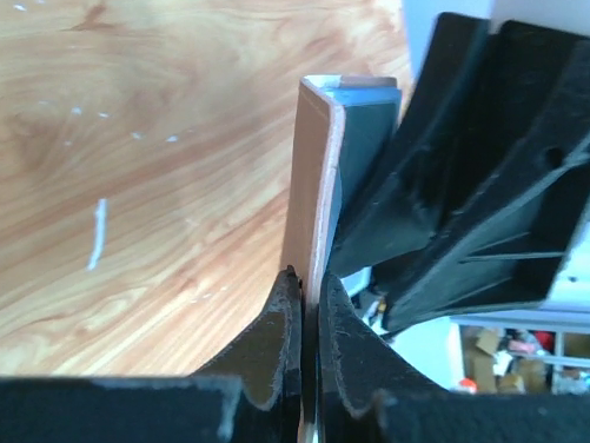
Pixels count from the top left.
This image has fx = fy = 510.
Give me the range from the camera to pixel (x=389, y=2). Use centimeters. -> 60.2
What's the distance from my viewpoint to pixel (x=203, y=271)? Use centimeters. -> 30.5
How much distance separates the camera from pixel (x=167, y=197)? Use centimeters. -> 27.9
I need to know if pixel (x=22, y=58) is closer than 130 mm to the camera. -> nope
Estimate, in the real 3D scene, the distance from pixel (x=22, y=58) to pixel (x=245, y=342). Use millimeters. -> 178
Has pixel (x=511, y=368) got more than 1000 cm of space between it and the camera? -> nope
